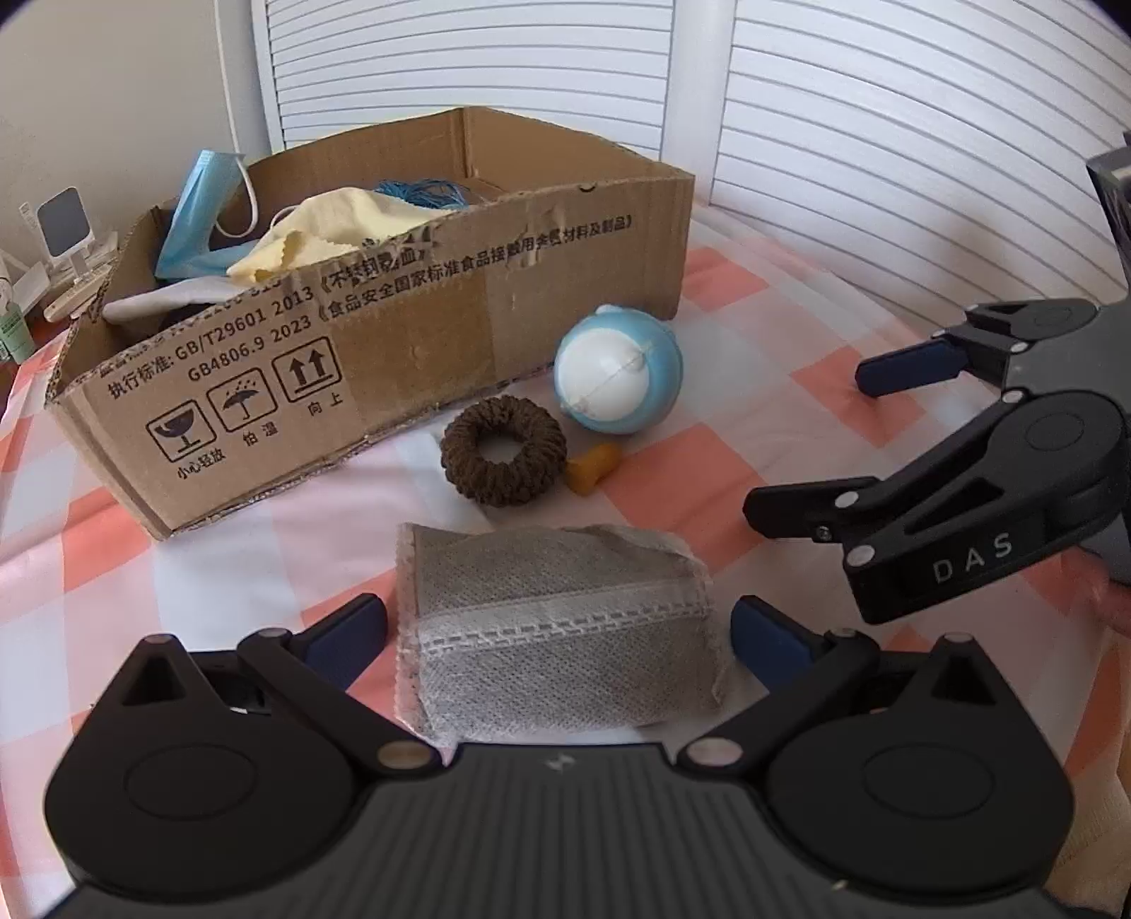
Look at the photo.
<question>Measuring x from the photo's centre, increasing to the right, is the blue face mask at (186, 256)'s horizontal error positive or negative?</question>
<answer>negative</answer>
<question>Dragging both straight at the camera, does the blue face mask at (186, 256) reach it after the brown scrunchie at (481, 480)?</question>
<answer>yes</answer>
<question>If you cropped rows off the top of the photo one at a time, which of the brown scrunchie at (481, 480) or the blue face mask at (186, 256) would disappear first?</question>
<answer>the blue face mask</answer>
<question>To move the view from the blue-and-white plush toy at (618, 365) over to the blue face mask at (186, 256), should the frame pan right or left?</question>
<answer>left</answer>
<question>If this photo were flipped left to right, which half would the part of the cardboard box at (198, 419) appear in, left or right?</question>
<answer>right</answer>
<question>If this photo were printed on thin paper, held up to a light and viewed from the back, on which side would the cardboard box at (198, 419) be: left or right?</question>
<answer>right</answer>
